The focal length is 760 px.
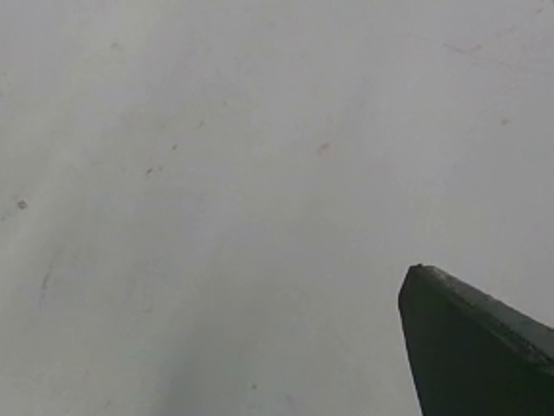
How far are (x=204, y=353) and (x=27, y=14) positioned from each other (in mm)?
185

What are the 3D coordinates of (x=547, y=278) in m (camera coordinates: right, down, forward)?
(0.107, 0.028, 0.314)

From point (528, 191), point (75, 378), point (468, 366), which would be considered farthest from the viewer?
point (528, 191)

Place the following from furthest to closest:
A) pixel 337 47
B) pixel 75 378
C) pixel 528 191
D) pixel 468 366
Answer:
pixel 337 47 → pixel 528 191 → pixel 75 378 → pixel 468 366

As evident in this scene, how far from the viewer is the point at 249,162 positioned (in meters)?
0.329

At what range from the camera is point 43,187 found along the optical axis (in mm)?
323

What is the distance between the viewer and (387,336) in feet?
1.000

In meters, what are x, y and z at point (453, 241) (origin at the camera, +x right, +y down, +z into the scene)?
(0.071, 0.014, 0.319)

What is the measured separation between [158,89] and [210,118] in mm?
28

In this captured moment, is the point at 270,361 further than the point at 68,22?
No

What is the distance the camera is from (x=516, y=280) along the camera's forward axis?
31.4 centimetres

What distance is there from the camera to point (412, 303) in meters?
0.148

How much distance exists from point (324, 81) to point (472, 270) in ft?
0.342

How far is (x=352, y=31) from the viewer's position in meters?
0.352

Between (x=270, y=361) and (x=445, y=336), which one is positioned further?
(x=270, y=361)

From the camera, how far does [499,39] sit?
35.2 cm

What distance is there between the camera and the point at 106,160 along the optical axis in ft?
1.077

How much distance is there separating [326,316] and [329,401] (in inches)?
1.30

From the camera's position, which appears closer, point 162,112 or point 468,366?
point 468,366

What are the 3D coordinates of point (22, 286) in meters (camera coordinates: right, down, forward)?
(-0.107, 0.033, 0.308)

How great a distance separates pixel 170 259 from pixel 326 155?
0.081 m

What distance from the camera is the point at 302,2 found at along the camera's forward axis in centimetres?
35.7

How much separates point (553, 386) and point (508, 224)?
0.780 ft
